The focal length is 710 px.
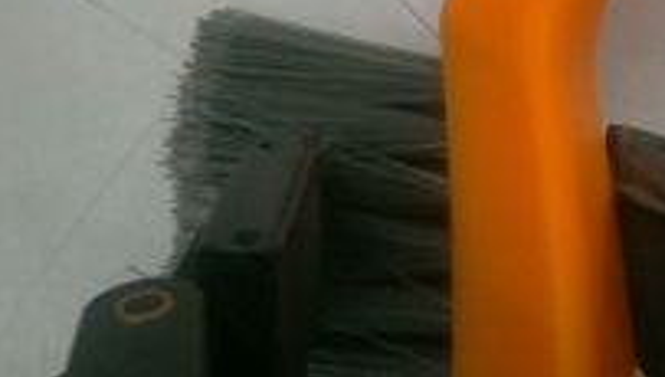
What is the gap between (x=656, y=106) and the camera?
11.7cm

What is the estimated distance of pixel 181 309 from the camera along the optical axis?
0.07m

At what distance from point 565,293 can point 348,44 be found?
0.224ft

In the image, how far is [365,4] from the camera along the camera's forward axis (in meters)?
0.14

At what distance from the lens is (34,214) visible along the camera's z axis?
0.483 ft

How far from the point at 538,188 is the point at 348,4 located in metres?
0.07

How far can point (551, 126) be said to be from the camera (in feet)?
0.27

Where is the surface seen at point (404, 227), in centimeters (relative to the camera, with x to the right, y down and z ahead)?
(1.1, 0.6, 10.6)

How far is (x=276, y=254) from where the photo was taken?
72 millimetres

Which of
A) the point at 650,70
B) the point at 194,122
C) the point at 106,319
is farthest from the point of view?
the point at 194,122

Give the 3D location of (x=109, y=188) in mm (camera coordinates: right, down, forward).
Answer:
(-43, 0, 144)

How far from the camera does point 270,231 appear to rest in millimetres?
75

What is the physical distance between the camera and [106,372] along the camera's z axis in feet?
0.21

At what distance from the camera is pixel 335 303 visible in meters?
0.11

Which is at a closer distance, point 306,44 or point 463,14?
point 463,14

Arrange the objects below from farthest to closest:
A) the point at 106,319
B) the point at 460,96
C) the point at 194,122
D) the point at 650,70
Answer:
1. the point at 194,122
2. the point at 650,70
3. the point at 460,96
4. the point at 106,319

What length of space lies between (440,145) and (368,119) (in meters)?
0.01

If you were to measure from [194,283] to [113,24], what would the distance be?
0.318 feet

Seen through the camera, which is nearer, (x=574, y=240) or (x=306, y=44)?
(x=574, y=240)

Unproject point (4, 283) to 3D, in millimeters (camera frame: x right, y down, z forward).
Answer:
(-63, 18, 145)
